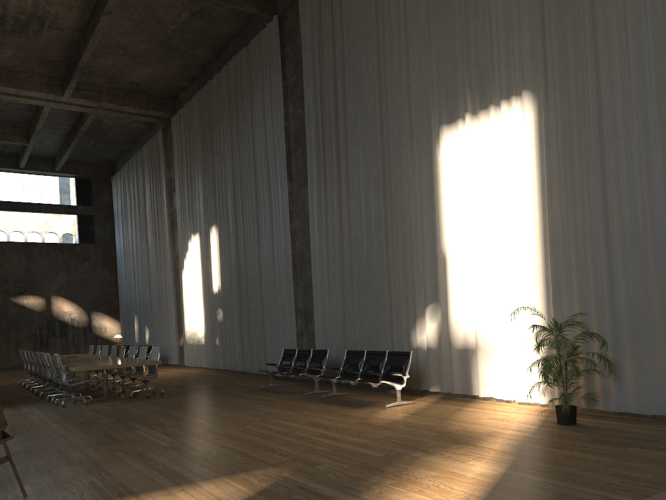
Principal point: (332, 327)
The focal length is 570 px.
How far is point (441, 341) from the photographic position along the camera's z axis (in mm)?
9514

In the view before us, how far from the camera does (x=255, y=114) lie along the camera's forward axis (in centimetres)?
1466

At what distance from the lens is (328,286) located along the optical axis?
12.2 m

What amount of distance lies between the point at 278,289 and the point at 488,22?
24.9 feet

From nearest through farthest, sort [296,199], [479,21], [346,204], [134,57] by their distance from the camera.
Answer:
[479,21] → [346,204] → [296,199] → [134,57]

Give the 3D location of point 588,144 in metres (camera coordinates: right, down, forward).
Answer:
(3.23, -2.31, 7.21)

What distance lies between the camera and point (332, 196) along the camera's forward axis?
12.0m

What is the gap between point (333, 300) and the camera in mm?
12081

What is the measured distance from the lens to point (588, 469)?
4888 millimetres

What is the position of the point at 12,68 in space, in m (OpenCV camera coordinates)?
(-9.53, -7.69, 16.97)

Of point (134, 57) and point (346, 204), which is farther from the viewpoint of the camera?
point (134, 57)

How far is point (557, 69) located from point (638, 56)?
43.4 inches

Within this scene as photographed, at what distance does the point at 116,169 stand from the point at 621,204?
986 inches

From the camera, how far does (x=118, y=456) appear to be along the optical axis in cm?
639

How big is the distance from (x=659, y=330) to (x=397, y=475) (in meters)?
3.83

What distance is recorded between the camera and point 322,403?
31.4 ft

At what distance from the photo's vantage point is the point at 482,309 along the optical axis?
880cm

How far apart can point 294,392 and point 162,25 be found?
1058 cm

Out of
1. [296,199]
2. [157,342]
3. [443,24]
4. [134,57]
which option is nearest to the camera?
[443,24]

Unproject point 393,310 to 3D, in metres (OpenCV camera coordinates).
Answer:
(1.11, -0.30, 10.48)

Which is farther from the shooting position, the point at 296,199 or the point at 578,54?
the point at 296,199

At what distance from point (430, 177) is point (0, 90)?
14635 mm
